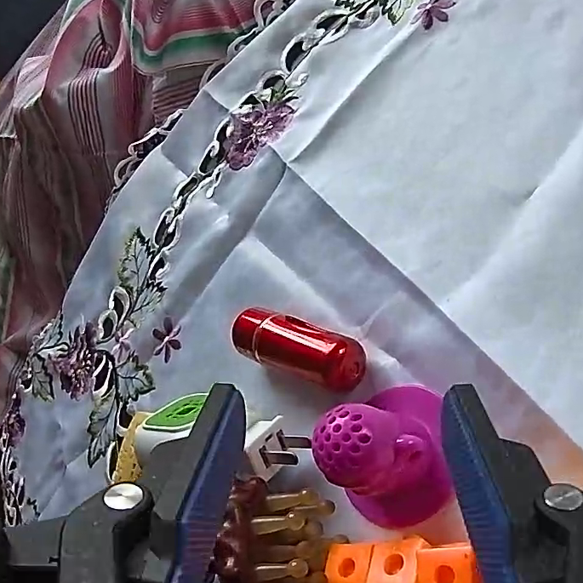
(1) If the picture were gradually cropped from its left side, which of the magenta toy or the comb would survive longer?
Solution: the magenta toy
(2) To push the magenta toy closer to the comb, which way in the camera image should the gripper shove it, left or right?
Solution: left
